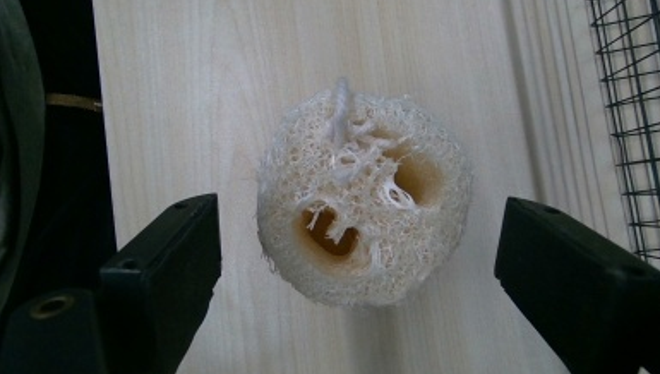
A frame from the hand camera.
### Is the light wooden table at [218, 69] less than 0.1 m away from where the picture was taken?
no

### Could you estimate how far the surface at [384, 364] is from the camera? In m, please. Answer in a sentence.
The depth is 0.175 m.

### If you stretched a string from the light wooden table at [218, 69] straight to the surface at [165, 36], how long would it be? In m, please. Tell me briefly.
About 0.034 m apart.

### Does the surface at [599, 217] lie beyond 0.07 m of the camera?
yes

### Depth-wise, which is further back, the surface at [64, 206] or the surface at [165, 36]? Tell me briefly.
Probably the surface at [64, 206].

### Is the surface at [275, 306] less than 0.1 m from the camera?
no

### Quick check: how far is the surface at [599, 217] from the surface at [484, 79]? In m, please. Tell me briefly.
Looks like 0.082 m.

